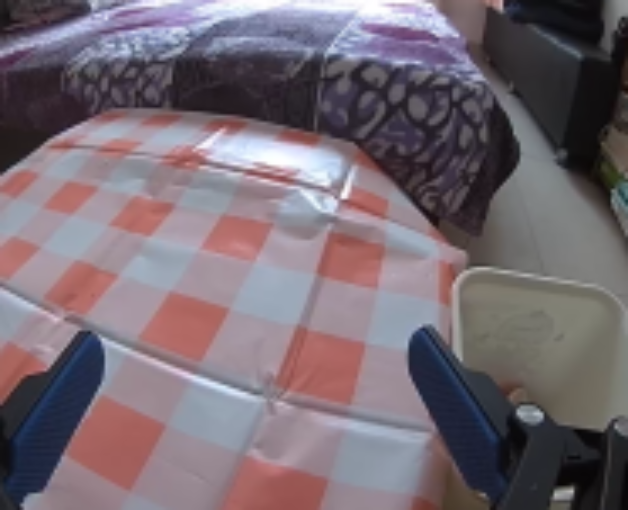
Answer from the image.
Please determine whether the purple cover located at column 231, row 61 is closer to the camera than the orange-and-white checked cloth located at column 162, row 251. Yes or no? No.
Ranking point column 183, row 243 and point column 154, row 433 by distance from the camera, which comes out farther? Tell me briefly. It would be point column 183, row 243.
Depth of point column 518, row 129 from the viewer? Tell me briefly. Estimated at 1319 millimeters.
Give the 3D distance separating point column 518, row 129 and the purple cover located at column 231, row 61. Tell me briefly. About 1206 millimeters, straight-line.
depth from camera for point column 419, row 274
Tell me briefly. Somewhere near 353 millimeters.
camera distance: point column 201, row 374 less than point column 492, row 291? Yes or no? Yes.
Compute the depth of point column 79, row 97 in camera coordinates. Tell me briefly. Its depth is about 650 millimeters.
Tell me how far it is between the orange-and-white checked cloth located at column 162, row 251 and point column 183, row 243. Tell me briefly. roughly 22 millimeters
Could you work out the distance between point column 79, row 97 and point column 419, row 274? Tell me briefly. I get 729 millimeters.
